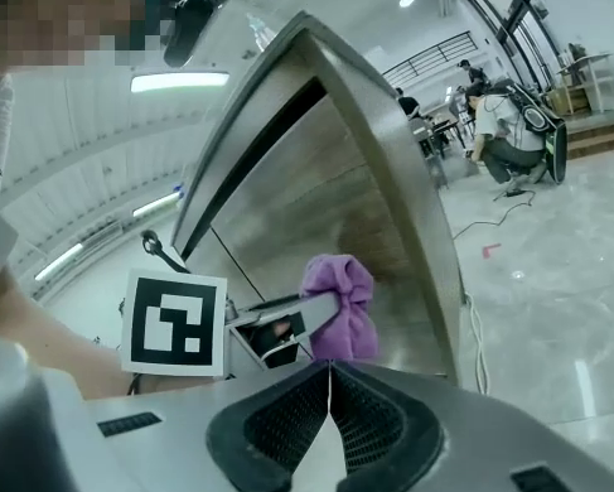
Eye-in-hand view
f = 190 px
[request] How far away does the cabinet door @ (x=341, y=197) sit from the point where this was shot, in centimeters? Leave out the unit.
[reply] 20.8
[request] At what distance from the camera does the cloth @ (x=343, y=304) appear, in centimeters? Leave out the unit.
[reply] 19.7
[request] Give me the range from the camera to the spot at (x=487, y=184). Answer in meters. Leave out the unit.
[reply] 1.348
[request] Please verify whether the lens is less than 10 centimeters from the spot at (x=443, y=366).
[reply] No.
